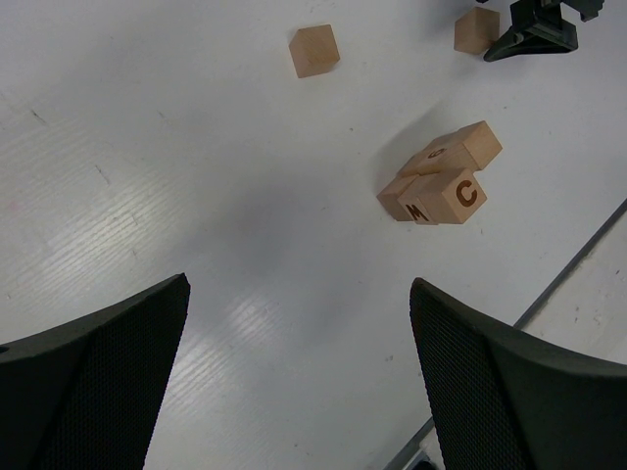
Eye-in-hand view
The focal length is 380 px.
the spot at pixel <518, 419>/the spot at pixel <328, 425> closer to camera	The spot at pixel <518, 419>.
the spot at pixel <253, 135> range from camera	33 centimeters.
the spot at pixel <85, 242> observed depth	29 centimeters.
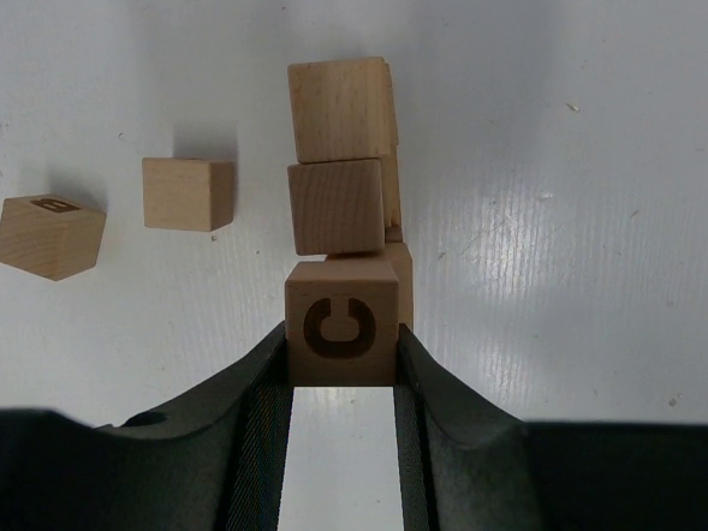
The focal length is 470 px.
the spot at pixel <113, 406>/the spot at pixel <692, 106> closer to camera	The spot at pixel <692, 106>.
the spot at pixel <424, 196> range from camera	22 centimeters.
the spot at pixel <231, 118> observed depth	22 centimeters.
